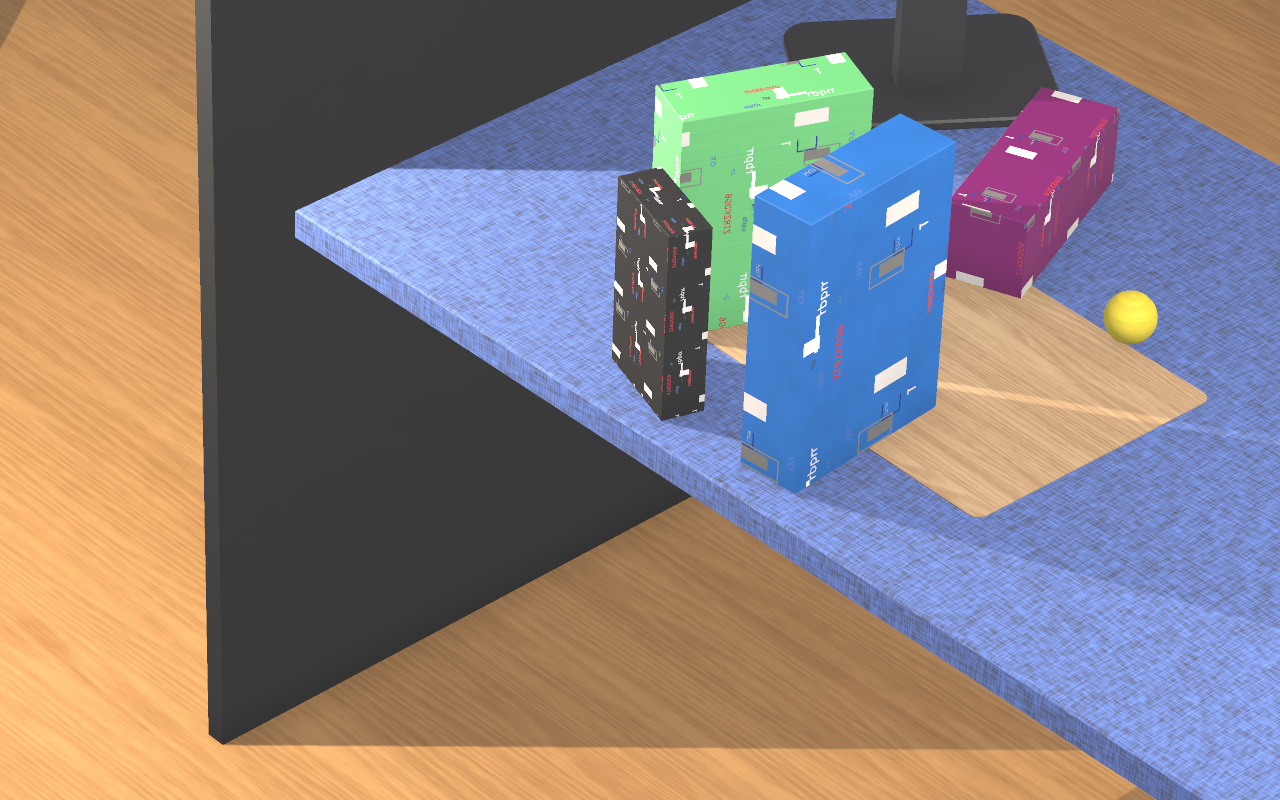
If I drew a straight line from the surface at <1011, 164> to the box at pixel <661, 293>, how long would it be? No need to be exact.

Around 0.4 m, point to point.

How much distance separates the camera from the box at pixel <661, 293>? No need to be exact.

Looks like 4.1 m.

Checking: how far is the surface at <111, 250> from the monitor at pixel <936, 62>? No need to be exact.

Roughly 1.2 m in a straight line.

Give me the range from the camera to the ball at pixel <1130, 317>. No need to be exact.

The ball at pixel <1130, 317> sits about 4.2 m away.

